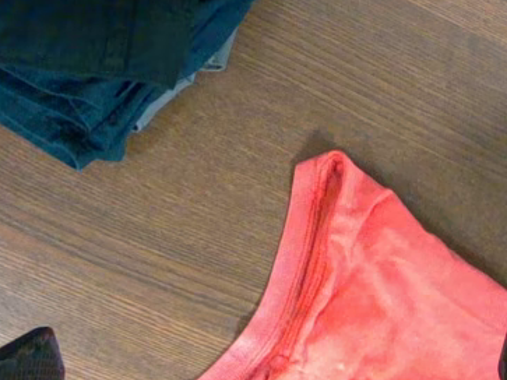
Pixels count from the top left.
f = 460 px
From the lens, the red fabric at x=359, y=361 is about 300 millimeters away.
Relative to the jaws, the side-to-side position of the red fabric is 50 millimeters to the right.
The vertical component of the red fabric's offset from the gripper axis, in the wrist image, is 161 millimeters down.
